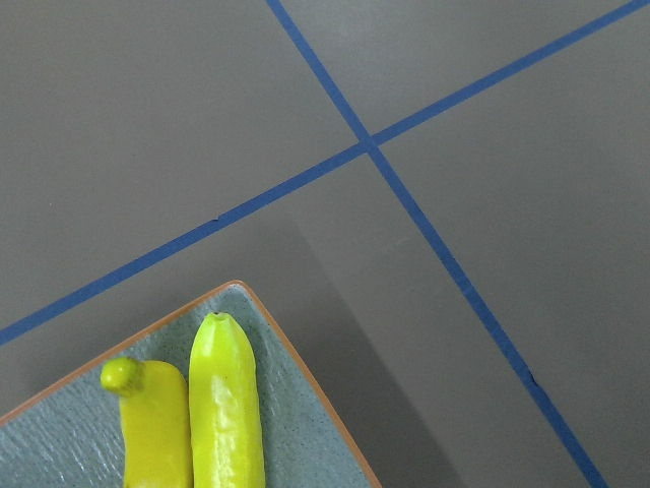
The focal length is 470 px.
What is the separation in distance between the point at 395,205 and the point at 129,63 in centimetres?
25.0

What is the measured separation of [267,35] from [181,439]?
1.064 ft

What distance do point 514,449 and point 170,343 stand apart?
0.239 metres

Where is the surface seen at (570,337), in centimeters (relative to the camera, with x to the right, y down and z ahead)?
(17.9, 6.6, 34.4)

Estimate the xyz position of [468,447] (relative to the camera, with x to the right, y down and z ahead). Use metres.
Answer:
(0.098, 0.137, 0.321)

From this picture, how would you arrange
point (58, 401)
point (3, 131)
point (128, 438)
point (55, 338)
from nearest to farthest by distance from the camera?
point (128, 438), point (58, 401), point (55, 338), point (3, 131)

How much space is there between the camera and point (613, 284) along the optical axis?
1.167 feet

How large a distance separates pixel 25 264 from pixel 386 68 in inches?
12.64

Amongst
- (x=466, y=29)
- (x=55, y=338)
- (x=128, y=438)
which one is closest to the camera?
(x=128, y=438)

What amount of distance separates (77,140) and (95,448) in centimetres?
23.4

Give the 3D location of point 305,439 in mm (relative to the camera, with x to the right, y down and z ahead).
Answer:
(-11, 111, 269)

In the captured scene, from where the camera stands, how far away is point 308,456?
0.879 feet

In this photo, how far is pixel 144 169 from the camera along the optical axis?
36.6 centimetres

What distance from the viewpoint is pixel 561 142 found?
386mm

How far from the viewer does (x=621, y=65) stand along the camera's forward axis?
40.9 cm

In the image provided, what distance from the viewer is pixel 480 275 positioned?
354mm

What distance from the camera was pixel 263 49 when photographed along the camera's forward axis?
0.400m

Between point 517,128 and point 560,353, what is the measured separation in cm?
18.1

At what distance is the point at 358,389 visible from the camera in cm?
32.8

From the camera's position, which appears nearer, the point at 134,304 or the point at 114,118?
the point at 134,304

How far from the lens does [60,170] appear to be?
36.4 centimetres

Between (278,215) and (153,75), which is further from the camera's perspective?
(153,75)

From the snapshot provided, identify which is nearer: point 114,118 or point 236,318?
point 236,318
